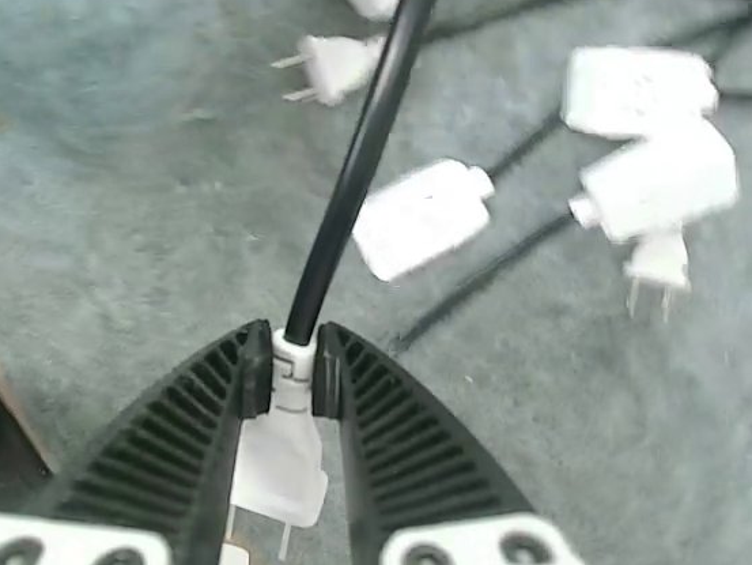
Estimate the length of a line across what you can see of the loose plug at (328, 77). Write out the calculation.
Actual size ≈ 2.4 cm
Opposite edges: (328, 37), (329, 105)
Apparent size = √((329 − 328)² + (105 − 37)²) = 68 px
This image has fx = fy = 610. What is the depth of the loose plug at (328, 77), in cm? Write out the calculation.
Depth = focal length × actual size ÷ apparent size = 610 × 2.4 ÷ 68 = 21.5 cm
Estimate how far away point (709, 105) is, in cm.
24.0
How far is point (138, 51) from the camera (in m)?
0.232
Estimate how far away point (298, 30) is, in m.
0.236
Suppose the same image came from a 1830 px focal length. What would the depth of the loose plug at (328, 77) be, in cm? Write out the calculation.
Depth = focal length × actual size ÷ apparent size = 1830 × 2.4 ÷ 68 = 64.6 cm
